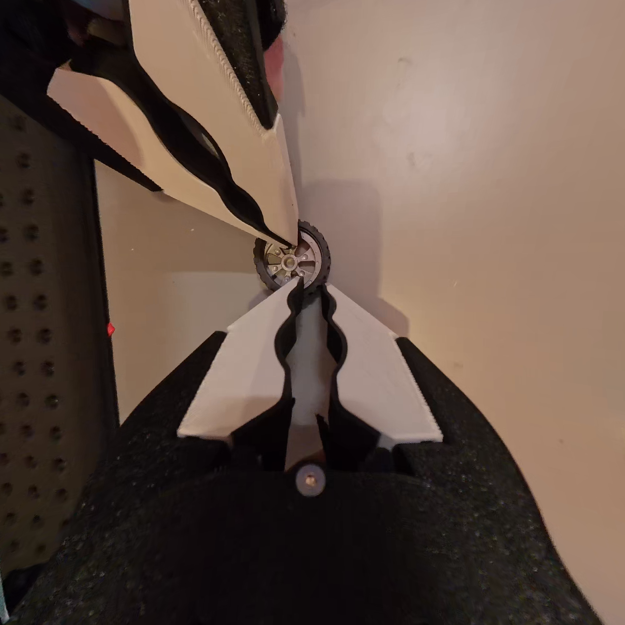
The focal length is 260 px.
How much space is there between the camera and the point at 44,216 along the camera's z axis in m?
0.161

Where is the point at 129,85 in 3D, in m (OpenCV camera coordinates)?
(-0.058, -0.072, 0.083)

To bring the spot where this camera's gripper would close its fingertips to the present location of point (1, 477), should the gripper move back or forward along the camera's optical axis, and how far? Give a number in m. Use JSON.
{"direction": "forward", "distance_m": 0.030}

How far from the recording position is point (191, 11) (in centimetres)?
6.5

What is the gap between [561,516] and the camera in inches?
5.60

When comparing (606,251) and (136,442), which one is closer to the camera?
(136,442)

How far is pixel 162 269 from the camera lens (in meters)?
0.173

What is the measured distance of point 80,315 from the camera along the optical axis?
0.169 metres

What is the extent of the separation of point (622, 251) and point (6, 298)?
0.353 meters

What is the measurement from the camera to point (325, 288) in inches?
5.03

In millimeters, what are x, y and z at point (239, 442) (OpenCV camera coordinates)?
(-18, 31, 63)

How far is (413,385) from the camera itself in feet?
0.251

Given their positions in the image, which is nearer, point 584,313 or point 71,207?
point 584,313

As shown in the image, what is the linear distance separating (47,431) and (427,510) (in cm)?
23.5

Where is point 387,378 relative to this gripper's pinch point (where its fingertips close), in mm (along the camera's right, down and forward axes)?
(22, 35, -74)

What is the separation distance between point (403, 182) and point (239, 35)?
4.04 inches

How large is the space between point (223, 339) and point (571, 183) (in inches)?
7.12

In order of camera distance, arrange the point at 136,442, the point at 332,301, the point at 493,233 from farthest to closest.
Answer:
the point at 493,233
the point at 332,301
the point at 136,442

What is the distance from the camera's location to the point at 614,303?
13.1cm

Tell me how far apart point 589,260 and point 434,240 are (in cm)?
7.4

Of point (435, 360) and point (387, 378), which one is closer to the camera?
point (387, 378)

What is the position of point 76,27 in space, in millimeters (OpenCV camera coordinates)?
(-72, -87, 80)

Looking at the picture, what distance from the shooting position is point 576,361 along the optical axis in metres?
0.136

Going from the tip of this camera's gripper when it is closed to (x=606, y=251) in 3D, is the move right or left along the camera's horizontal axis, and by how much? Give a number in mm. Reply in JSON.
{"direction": "right", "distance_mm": 146}

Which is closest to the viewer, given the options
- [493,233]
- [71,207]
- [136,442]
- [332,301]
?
[136,442]

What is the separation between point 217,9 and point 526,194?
15.1cm

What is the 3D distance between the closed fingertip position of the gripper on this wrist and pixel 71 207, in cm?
16.1
